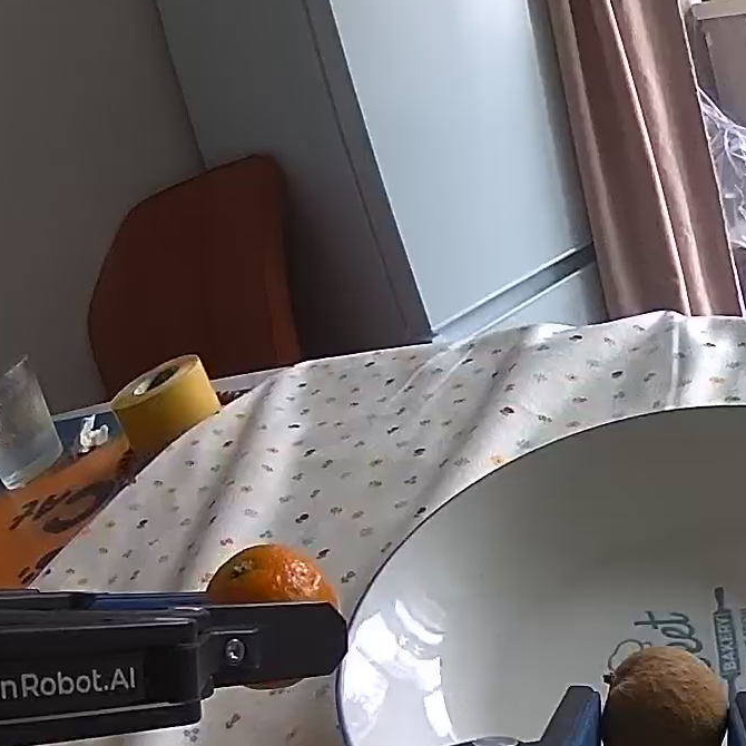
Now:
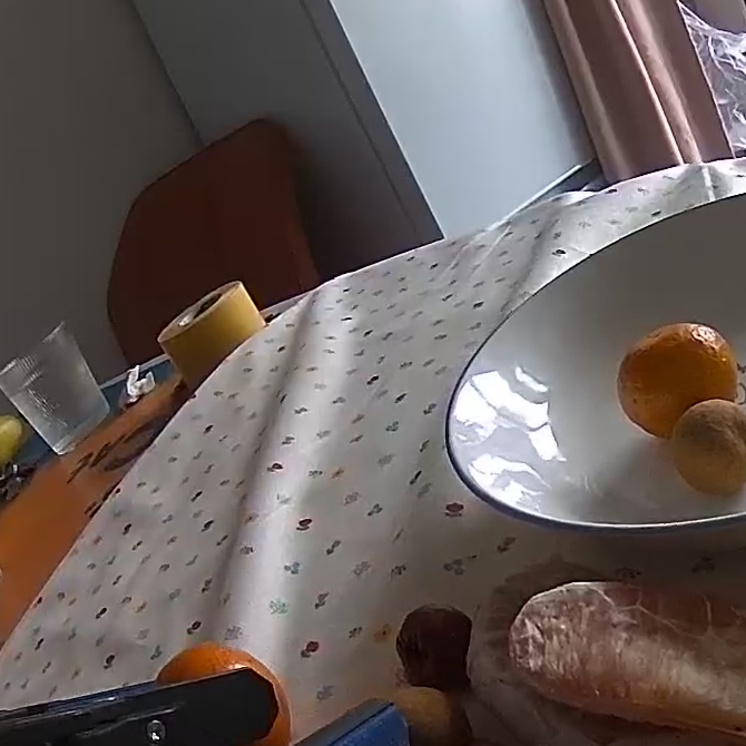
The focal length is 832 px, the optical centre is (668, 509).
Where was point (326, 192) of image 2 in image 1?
[316, 241]
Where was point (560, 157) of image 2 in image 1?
[555, 237]
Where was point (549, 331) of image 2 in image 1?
[463, 552]
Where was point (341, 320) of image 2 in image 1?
[288, 426]
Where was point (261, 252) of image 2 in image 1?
[242, 296]
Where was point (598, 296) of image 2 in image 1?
[520, 512]
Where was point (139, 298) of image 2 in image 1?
[121, 320]
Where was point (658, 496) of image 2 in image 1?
out of view
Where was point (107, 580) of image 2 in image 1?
hidden
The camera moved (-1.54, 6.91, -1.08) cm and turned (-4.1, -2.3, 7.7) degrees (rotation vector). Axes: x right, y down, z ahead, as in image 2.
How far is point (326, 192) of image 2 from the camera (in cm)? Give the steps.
Same point in image 1: (316, 241)
Lens distortion: too large to triangulate
Depth by eye ≈ 106.6 cm
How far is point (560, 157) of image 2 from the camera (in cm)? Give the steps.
Same point in image 1: (555, 237)
Lens distortion: too large to triangulate
Depth by eye ≈ 117.1 cm
